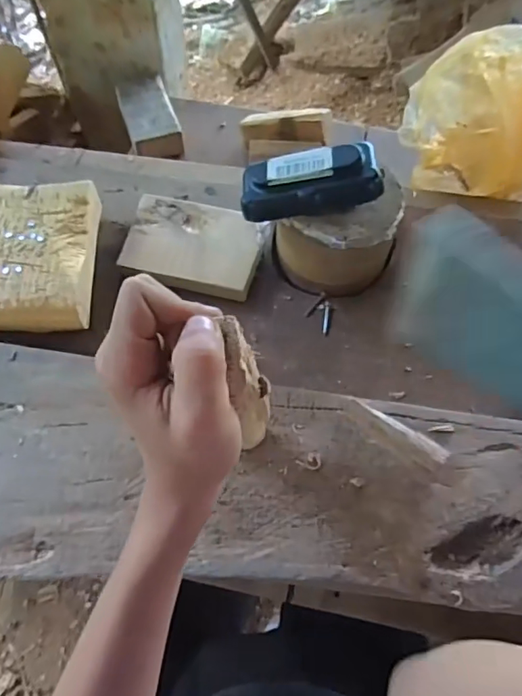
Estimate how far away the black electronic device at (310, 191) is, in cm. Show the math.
Edge pixels: (241, 192), (382, 174)
Actual size ≈ 10.9 cm
Apparent size = √((382 - 241)² + (192 - 174)²) = 142 px
Focal length ≈ 510 px
Depth = focal length · actual size / apparent size = 510 · 10.9 / 142 = 39.1 cm
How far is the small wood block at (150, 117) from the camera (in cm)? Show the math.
Edge pixels: (140, 78), (166, 158)
Actual size ≈ 10.9 cm
Apparent size = √((166 - 140)² + (158 - 78)²) = 84 px
Depth = focal length · actual size / apparent size = 510 · 10.9 / 84 = 66.2 cm
